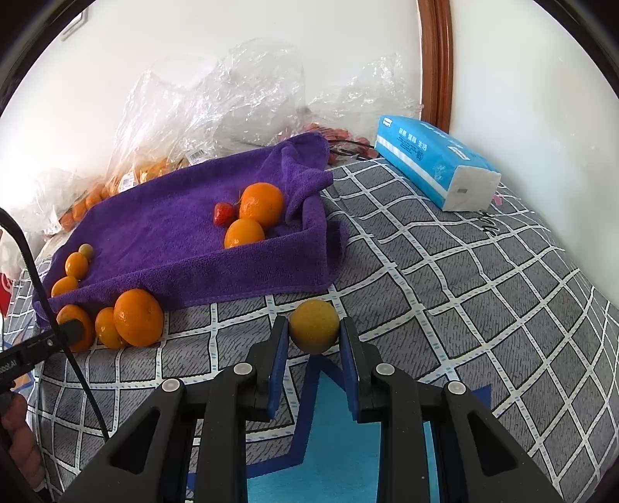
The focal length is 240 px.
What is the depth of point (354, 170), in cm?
27.5
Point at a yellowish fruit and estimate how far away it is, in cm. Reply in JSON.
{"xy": [314, 327], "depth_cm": 10.6}
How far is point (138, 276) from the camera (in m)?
0.132
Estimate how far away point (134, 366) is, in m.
0.118
